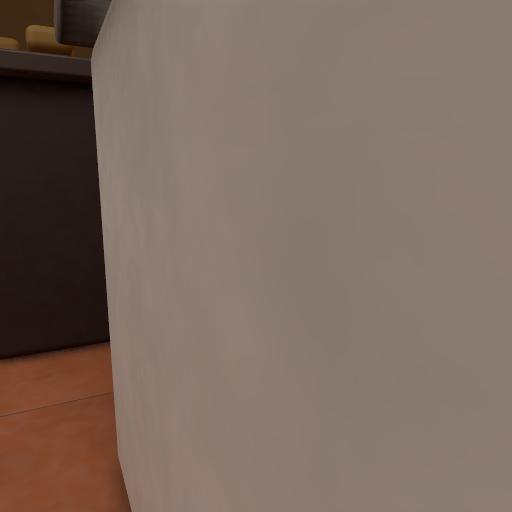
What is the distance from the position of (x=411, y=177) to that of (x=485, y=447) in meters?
0.06

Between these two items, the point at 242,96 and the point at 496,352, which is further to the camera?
the point at 242,96

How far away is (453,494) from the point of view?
0.10m

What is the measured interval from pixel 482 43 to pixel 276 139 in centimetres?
8.8

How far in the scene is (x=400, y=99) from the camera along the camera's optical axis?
106 millimetres

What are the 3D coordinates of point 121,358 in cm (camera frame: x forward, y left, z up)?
(67.8, 21.9, -16.7)

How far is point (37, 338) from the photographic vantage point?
140.4cm

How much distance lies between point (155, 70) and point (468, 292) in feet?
1.00

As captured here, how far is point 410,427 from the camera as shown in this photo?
112 millimetres

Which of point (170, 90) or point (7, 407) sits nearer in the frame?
point (170, 90)

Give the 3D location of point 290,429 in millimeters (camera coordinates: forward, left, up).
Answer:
(174, -14, -72)

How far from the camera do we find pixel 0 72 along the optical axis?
121.4cm

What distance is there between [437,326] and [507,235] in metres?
0.03

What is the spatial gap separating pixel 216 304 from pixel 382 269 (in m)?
0.14

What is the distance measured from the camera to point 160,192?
1.126 ft

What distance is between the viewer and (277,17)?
0.15 m

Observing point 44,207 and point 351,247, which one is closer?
point 351,247

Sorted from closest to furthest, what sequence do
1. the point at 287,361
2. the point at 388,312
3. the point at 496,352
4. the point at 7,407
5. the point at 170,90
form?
the point at 496,352 < the point at 388,312 < the point at 287,361 < the point at 170,90 < the point at 7,407

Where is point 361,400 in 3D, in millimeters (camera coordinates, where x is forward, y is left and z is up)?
(130, -33, -45)

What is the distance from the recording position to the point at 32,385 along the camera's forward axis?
4.029ft

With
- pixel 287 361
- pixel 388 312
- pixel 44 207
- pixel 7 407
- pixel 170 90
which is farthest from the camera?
pixel 44 207

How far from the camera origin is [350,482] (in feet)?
0.46

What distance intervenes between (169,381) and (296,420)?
0.23 meters
